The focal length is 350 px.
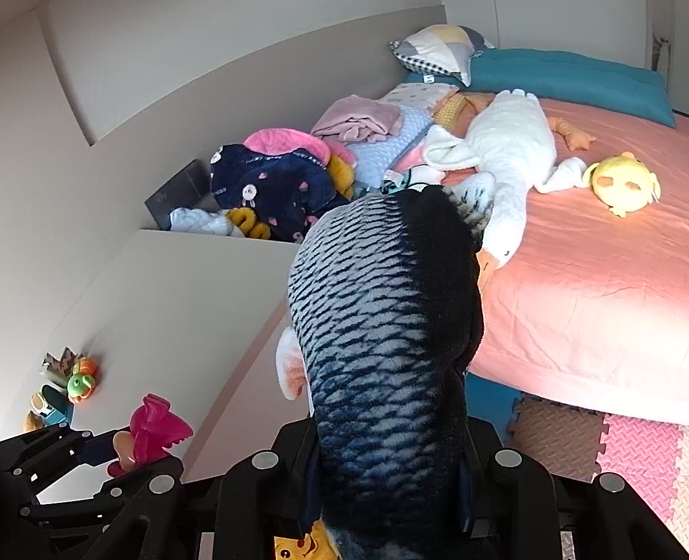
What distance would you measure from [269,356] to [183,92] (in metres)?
0.677

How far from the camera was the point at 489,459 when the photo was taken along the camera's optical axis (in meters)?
0.073

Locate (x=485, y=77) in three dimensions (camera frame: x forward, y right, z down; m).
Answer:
(1.406, 0.647, -1.008)

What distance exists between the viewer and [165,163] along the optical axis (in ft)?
2.263

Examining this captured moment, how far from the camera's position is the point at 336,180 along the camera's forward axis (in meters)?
0.734

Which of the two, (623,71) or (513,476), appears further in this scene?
(623,71)

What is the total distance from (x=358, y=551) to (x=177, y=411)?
0.298 metres

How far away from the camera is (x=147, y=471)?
14.9cm

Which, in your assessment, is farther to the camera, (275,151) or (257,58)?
(257,58)

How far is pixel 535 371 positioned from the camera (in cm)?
78.3

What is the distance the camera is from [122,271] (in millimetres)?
555

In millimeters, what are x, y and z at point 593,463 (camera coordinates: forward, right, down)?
(681, 673, 500)

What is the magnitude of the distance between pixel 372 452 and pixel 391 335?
3.1cm

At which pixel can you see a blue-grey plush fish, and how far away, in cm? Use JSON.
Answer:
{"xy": [388, 345], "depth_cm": 8.9}

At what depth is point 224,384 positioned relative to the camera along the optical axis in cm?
31.7

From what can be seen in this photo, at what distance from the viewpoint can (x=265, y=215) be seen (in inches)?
25.74

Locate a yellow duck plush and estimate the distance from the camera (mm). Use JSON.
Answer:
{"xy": [625, 182], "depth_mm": 662}

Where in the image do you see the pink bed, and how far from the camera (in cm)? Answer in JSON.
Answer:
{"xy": [645, 294], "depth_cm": 53.9}

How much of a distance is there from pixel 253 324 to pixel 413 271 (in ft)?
0.965

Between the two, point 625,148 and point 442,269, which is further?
point 625,148
